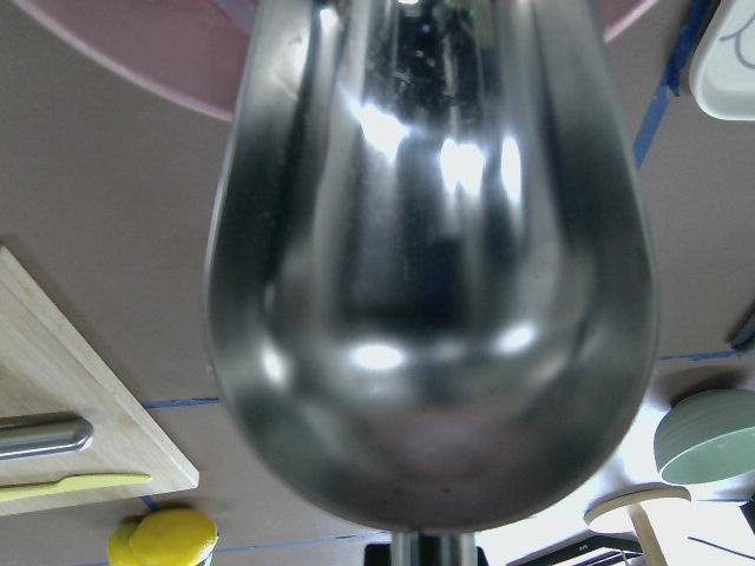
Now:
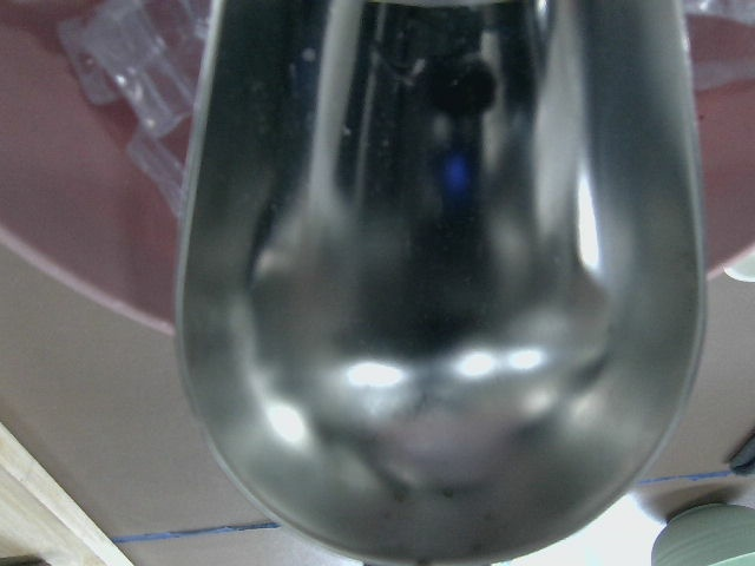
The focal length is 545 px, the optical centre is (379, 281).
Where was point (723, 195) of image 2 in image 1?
out of view
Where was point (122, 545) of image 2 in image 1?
[152, 410]
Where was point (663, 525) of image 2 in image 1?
[667, 410]
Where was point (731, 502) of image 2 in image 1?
[733, 388]
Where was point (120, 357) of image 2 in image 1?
[129, 207]
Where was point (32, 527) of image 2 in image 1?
[68, 382]
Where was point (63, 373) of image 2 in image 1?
[79, 223]
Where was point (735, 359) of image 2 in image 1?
[727, 220]
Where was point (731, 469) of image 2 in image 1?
[733, 348]
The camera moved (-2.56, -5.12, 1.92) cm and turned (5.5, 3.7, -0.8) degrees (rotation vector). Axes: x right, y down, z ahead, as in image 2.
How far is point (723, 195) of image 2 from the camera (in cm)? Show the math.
In image 1: out of view, so can't triangulate
Depth ≈ 13.6 cm
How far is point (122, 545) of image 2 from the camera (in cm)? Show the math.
In image 1: (152, 410)
Lens distortion: small
With the camera's turn undone = (152, 410) rotated by (-5.5, -3.7, 0.8) degrees = (100, 468)
Disparity in y = 468 − 545 = -77 px
Pixels from centre = 468 − 281 = 187 px
Depth = (focal length × move down − pixels from centre × move ahead) ÷ disparity = (545 × (-5.12) − 187 × 1.92) ÷ (-77) = (-2790.4 − 359.04) ÷ (-77) = -3149.44 ÷ (-77) = 40.9 cm
